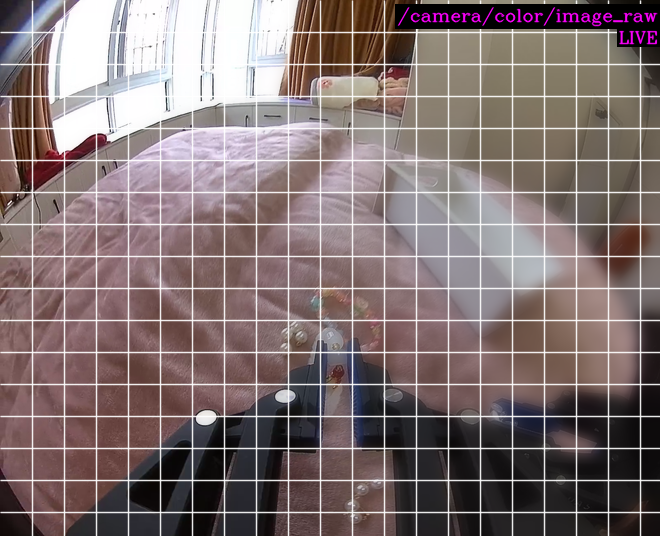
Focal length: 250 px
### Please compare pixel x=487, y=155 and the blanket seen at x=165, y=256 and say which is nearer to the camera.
The blanket seen at x=165, y=256.

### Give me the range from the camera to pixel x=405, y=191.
36.1 centimeters.

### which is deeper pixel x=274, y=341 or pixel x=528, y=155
Pixel x=528, y=155.

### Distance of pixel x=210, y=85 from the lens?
184.5 centimeters.

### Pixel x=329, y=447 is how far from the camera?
18.0 centimeters.

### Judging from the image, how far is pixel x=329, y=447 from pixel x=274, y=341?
11.1 centimeters.

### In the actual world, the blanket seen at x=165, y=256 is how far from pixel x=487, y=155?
153.7 centimeters.

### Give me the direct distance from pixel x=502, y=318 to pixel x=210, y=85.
310.0 centimeters.

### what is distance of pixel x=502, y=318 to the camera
26.3 centimeters.

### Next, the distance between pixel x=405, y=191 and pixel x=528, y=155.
136.6 centimeters.

